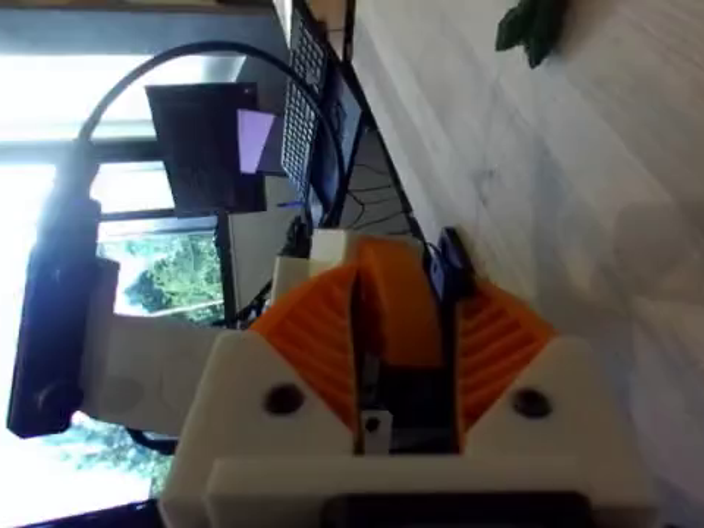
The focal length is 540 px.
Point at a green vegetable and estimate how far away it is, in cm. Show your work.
Location: (533, 27)
Opposite edges: (499, 22), (564, 37)
Apparent size = sqrt((564 - 499)**2 + (37 - 22)**2) = 67 px
Physical size ~ 4.1 cm
Depth = focal length * physical size / apparent size = 540 * 4.1 / 67 = 33.0 cm
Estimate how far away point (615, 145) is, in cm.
28.2
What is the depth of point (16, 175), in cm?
258.2
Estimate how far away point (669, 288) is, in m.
0.255
